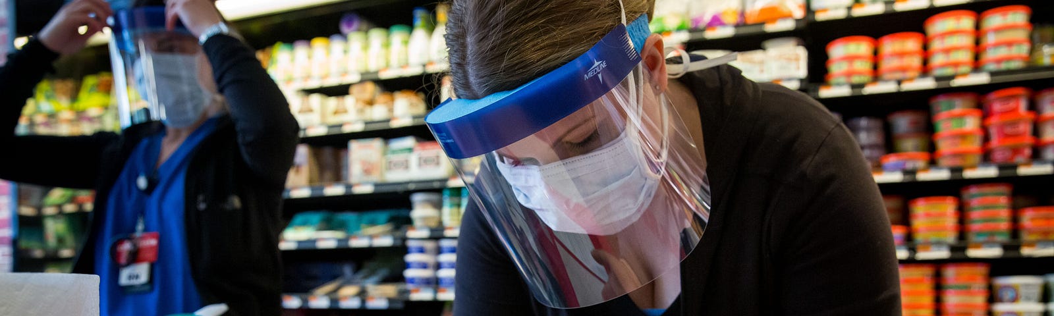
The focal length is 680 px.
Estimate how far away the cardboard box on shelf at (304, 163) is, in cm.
372.7
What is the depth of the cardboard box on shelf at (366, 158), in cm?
359.8
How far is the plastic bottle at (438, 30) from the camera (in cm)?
340.2
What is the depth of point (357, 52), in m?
3.63
